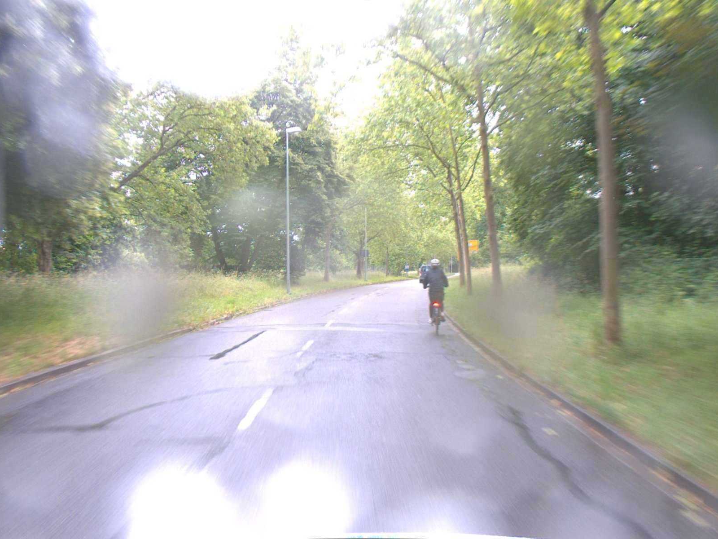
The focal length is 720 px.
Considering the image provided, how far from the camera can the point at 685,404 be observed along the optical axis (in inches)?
300

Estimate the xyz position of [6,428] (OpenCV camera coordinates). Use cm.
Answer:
(-372, 160, 769)

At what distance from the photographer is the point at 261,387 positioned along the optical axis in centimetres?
989

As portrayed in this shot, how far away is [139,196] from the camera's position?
34.3 metres

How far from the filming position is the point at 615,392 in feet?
25.8

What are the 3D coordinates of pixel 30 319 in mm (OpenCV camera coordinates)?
(-7926, 1151, 17537)

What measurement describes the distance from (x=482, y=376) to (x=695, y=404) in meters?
3.80

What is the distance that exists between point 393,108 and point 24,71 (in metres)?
19.2

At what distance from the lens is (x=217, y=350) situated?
14540 millimetres

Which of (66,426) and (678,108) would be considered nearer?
(66,426)

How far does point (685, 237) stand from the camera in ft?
70.5

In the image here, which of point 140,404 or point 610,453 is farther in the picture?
point 140,404

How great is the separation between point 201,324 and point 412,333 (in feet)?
20.4

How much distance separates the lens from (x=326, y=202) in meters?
50.2

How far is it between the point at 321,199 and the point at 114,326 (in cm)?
3258

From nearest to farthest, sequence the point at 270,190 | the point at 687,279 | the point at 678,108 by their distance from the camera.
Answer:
the point at 678,108 → the point at 687,279 → the point at 270,190

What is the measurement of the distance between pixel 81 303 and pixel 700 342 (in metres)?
15.3

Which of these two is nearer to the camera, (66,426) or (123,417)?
(66,426)

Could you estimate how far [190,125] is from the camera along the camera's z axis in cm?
3287

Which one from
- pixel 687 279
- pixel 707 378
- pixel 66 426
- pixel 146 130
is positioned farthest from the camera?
pixel 146 130

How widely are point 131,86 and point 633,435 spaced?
1172 cm

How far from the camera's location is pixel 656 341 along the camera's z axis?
11307mm

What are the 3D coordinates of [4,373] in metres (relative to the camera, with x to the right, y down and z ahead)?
(-5.14, 1.43, 10.54)
